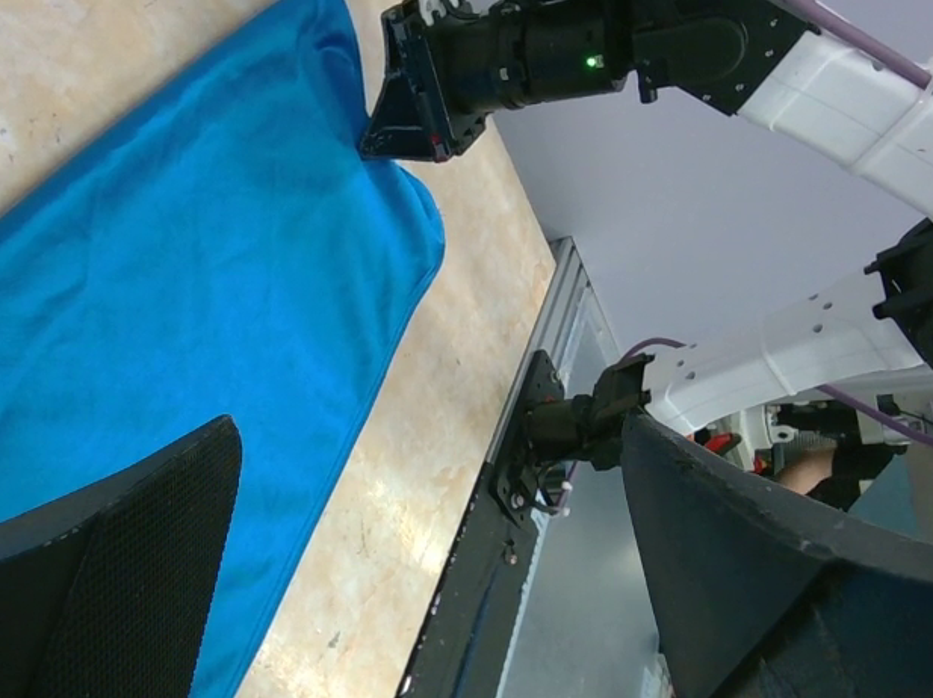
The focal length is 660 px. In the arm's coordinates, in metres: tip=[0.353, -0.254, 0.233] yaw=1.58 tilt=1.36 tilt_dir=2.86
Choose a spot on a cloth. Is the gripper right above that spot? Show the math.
Cloth: at (195, 283)
Where the gripper would land: (14, 496)
Offset right in the image ≈ 0.069 m
Offset up in the image ≈ 0.123 m
Image right, in the arm's axes = (cos(yaw), sin(yaw)) = (cos(1.58), sin(1.58)) = (-0.009, 1.000)
Image up, in the arm's axes = (-sin(yaw), cos(yaw)) = (-1.000, -0.009)
Move = offset right · image right + offset up · image up = 0.069 · (-0.009, 1.000) + 0.123 · (-1.000, -0.009) = (-0.124, 0.068) m
Target = tip + move = (0.353, -0.254) + (-0.124, 0.068) = (0.229, -0.186) m
Length of the move = √((-0.124)² + 0.068²) = 0.141 m
Lined up (within 0.02 m)? 0.141 ≥ 0.02, so no
